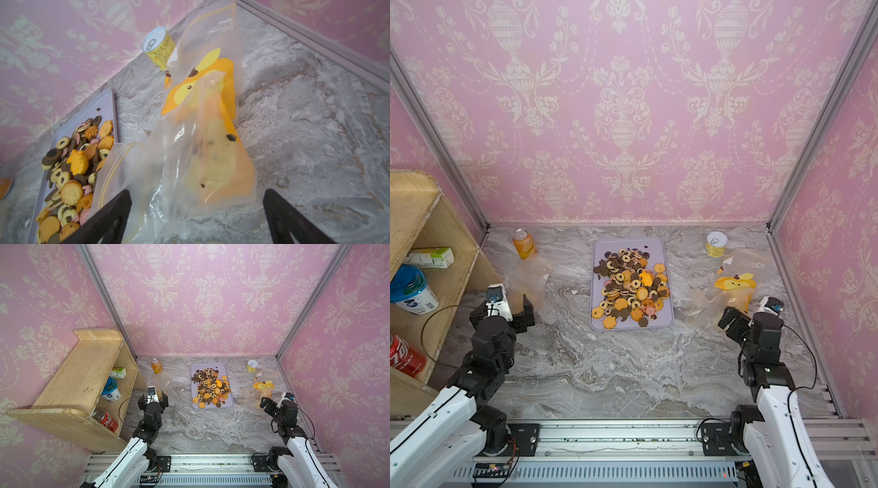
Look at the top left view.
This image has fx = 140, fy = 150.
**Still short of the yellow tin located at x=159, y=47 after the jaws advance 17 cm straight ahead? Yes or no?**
yes

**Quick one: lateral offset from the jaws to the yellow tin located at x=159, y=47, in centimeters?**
From here, 8.5 cm to the left.

